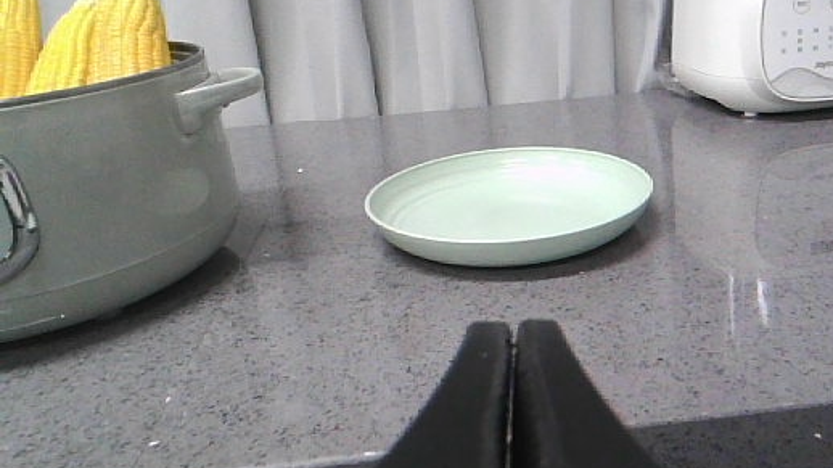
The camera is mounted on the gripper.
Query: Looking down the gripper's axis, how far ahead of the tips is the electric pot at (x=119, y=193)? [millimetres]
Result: about 304 mm
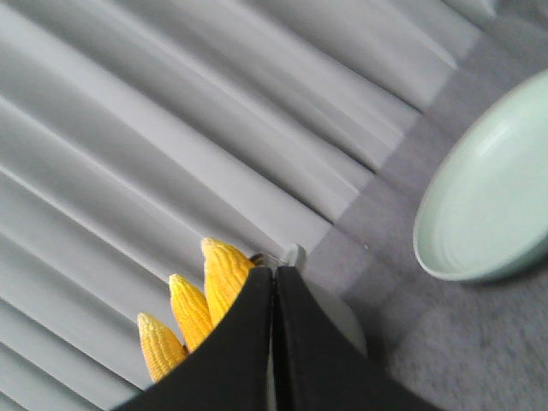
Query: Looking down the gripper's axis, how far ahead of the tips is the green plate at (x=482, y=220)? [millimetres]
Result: about 208 mm
